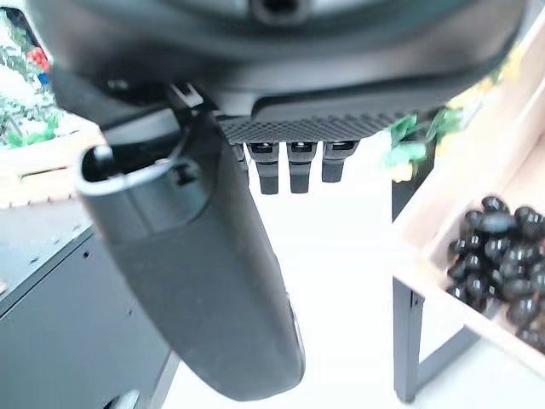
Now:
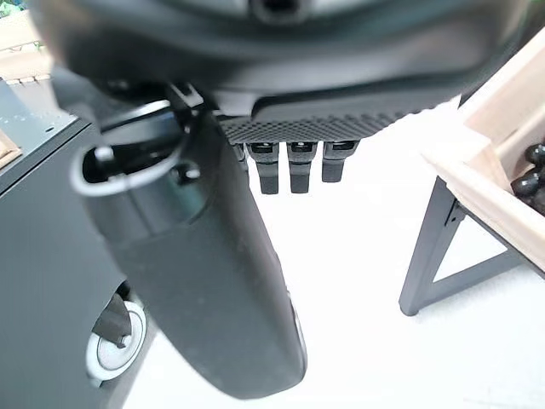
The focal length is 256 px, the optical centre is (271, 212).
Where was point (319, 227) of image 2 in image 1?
[303, 320]
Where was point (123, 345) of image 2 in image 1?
out of view
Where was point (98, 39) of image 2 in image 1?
on the gripper
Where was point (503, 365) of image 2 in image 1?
out of view
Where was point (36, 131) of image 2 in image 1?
[30, 260]
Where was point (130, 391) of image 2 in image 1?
out of view
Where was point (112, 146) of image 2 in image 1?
on the gripper
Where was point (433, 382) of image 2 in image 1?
out of view
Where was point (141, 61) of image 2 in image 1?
on the gripper
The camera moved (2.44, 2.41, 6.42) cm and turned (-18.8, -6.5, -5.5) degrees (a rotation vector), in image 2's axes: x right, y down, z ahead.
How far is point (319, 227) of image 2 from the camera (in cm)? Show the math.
In image 1: (303, 320)
Lens distortion: small
Corrected for the turn = (303, 320) rotated by (18.8, 6.5, 5.5) degrees = (323, 235)
Disparity in y = 235 − 227 = 8 px, too small to triangulate
Depth ≈ 67.5 cm
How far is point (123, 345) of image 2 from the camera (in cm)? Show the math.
In image 1: out of view, so can't triangulate
Depth ≈ 51.8 cm
